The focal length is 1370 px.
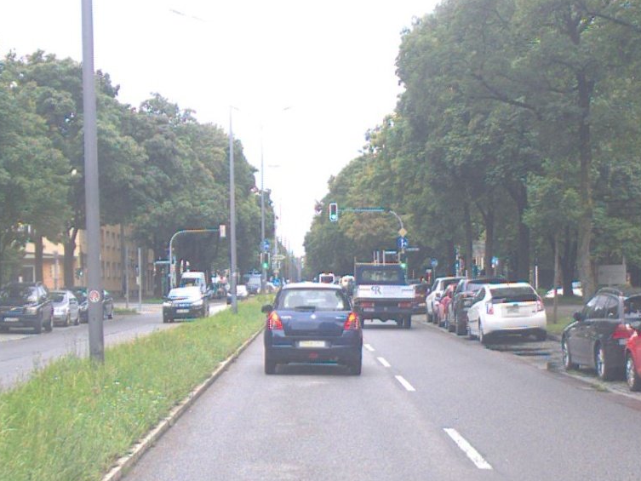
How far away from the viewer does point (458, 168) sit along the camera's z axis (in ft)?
148

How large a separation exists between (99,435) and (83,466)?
1687 mm

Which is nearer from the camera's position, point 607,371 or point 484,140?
point 607,371

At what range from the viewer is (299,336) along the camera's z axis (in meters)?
22.4

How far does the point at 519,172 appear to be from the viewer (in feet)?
144

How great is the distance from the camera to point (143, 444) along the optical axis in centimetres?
1214

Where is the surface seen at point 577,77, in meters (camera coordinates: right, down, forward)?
(7.04, -4.26, 37.70)

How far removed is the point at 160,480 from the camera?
1062cm

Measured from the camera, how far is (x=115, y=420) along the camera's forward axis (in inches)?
471

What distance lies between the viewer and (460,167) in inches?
1773

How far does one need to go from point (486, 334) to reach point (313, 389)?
55.6ft

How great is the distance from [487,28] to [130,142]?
1120 inches

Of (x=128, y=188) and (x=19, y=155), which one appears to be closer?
(x=19, y=155)

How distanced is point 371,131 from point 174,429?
59.5 m

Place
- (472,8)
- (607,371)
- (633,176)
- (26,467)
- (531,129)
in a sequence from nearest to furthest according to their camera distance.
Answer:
(26,467) → (607,371) → (472,8) → (531,129) → (633,176)

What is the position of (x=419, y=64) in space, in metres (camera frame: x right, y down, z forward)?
(2.61, -4.45, 36.58)

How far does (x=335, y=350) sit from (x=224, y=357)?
3.66 m

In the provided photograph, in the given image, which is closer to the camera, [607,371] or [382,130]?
[607,371]

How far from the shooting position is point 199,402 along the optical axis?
17.6 meters

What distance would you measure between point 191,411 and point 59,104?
4880 centimetres

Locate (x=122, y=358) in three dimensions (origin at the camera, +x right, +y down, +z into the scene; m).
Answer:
(-2.55, 1.44, 17.63)

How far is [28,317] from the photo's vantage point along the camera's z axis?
4874 cm

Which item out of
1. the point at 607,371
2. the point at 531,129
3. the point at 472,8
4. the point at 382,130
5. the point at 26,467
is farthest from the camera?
the point at 382,130
